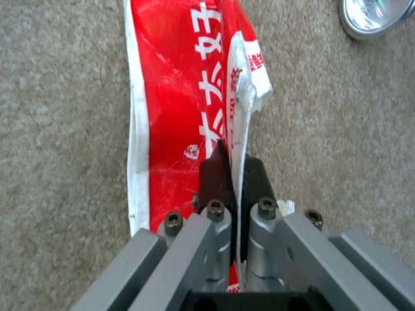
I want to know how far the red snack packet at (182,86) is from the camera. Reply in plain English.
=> About 13.3 cm from the camera.
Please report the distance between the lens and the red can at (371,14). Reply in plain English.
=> Estimated at 18.7 cm.
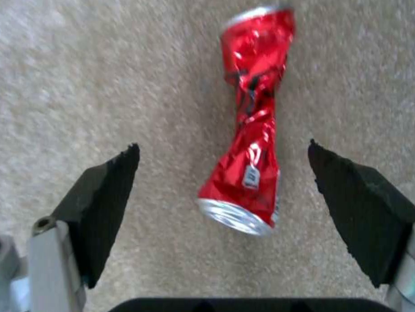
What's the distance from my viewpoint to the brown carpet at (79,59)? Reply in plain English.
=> 19.2 cm.
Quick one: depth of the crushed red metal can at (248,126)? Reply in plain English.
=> 16.5 cm, roughly.
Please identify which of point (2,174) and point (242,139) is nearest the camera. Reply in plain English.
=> Point (242,139) is the nearer one.
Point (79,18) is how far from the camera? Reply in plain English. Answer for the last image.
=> 19.0 cm or so.
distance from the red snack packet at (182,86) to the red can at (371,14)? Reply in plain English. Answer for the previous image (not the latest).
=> Around 18.3 cm, point to point.
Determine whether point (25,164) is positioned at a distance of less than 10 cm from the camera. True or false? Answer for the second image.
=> False
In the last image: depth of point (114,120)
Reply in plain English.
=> It's roughly 19.6 cm from the lens.
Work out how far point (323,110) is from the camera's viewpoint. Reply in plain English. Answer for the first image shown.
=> About 17.6 cm.
